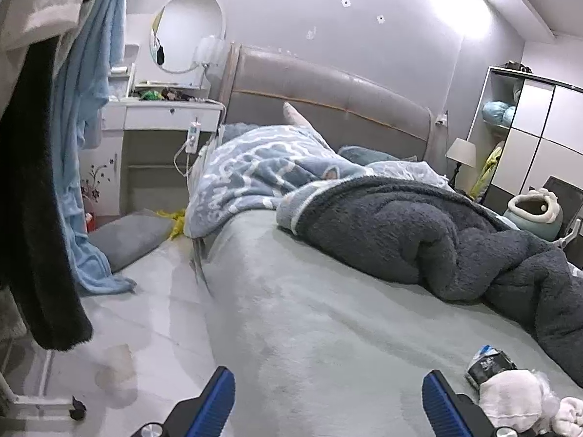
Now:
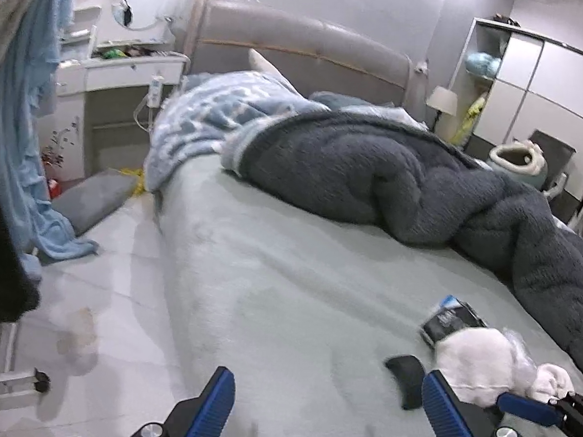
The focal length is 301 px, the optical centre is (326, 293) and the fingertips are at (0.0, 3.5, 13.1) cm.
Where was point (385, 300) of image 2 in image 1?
[437, 351]
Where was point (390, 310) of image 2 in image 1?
[441, 359]
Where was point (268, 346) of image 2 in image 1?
[347, 388]
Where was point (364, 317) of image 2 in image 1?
[422, 365]
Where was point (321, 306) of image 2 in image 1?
[387, 356]
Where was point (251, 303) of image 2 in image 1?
[327, 353]
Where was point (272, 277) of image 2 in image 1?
[343, 331]
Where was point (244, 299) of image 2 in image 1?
[320, 349]
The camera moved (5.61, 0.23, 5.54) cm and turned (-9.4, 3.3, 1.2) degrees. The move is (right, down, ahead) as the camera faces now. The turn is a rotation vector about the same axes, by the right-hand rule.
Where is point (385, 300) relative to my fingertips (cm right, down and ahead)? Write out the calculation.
Same point in image 1: (437, 351)
Lens distortion: too large to triangulate
Depth by eye ≈ 32.5 cm
Right of the camera = (x - centre x) * depth / focal length = (385 - 326) * 32.5 / 301 = 6.4 cm
Down from the camera = (y - centre y) * depth / focal length = (300 - 293) * 32.5 / 301 = 0.8 cm
Offset = (right, down, depth) - fingertips = (6.4, 0.8, 32.5) - (0.0, 3.5, 13.1) = (6.4, -2.7, 19.4) cm
Between the fingers? no
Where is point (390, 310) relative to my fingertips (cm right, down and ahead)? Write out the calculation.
Same point in image 1: (441, 359)
Lens distortion: too large to triangulate
Depth by eye ≈ 31.4 cm
Right of the camera = (x - centre x) * depth / focal length = (390 - 326) * 31.4 / 301 = 6.7 cm
Down from the camera = (y - centre y) * depth / focal length = (310 - 293) * 31.4 / 301 = 1.8 cm
Offset = (right, down, depth) - fingertips = (6.7, 1.8, 31.4) - (0.0, 3.5, 13.1) = (6.7, -1.7, 18.3) cm
Between the fingers? no
